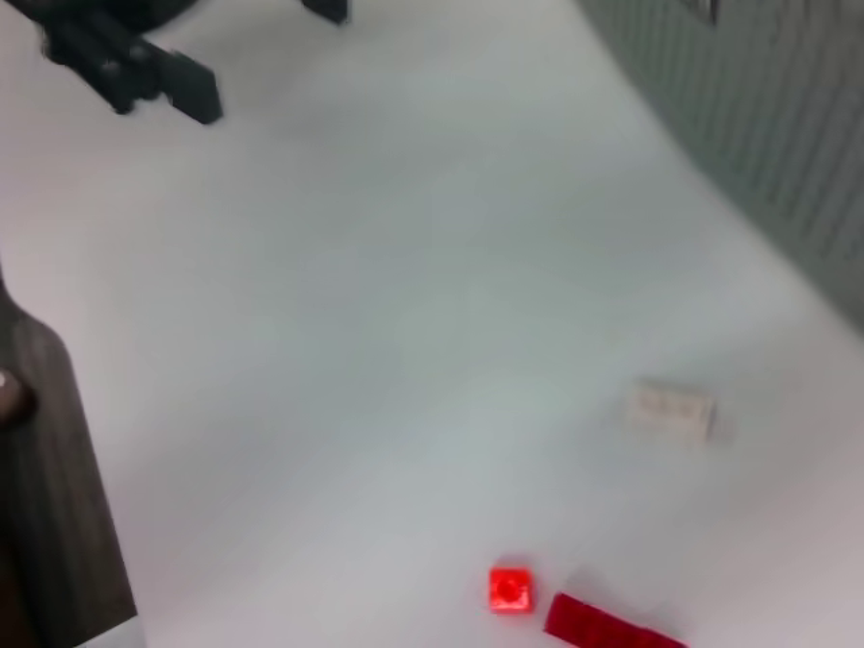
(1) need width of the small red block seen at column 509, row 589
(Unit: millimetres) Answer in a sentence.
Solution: The width of the small red block seen at column 509, row 589 is 18 millimetres.
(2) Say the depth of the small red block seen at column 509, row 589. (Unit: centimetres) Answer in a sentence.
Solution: In camera coordinates, the small red block seen at column 509, row 589 has a depth of 32.8 centimetres.
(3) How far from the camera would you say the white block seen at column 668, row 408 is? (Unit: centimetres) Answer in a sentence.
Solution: The white block seen at column 668, row 408 has a depth from the camera of 34.8 centimetres.
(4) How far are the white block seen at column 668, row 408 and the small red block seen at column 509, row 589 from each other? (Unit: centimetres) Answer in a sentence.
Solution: The estimated distance from the small red block seen at column 509, row 589 to the white block seen at column 668, row 408 is 10.1 centimetres.
